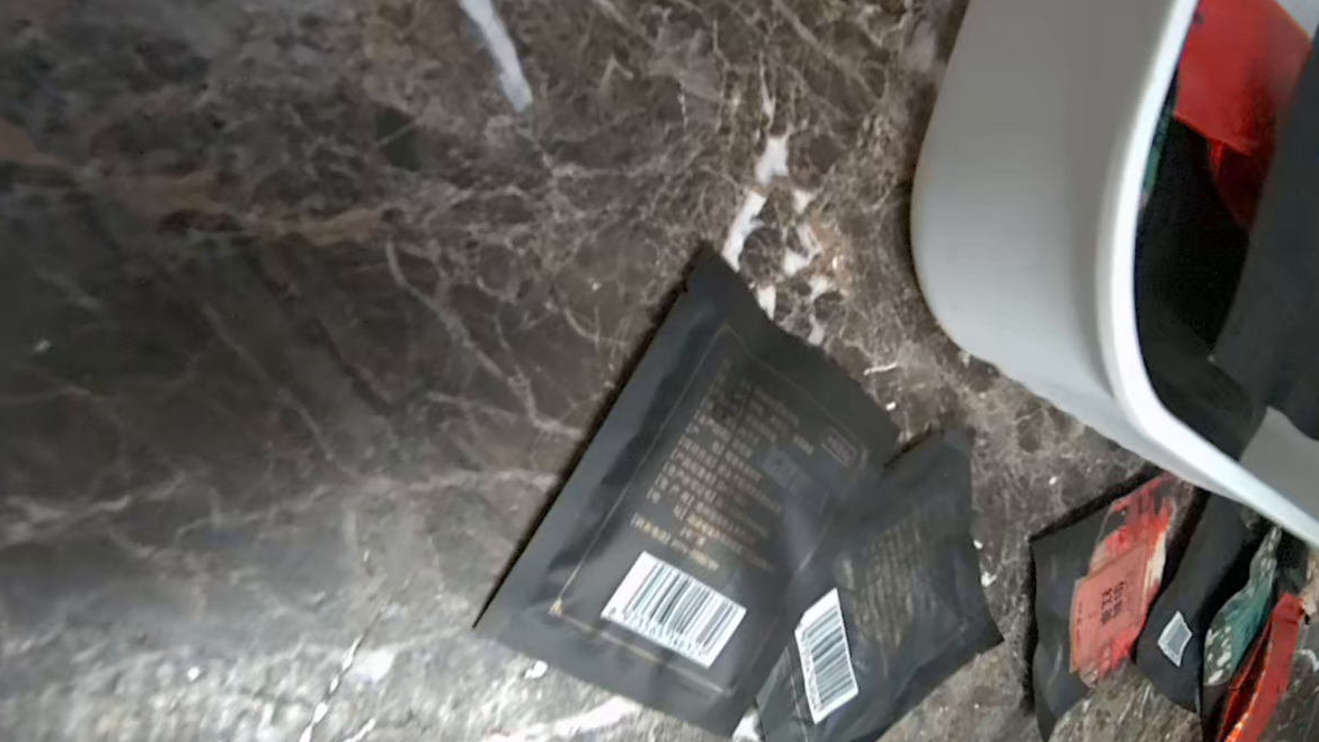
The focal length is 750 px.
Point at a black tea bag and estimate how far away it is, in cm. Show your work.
Position in the image: (739, 441)
Endpoints: (600, 685), (807, 344)
Size in pixels = sqrt((807 - 600)**2 + (685 - 344)**2) = 399 px
Actual size ~ 8.9 cm
Depth = focal length * actual size / size in pixels = 750 * 8.9 / 399 = 16.7 cm
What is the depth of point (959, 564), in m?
0.238
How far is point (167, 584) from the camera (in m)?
0.119
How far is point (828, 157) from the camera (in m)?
0.176
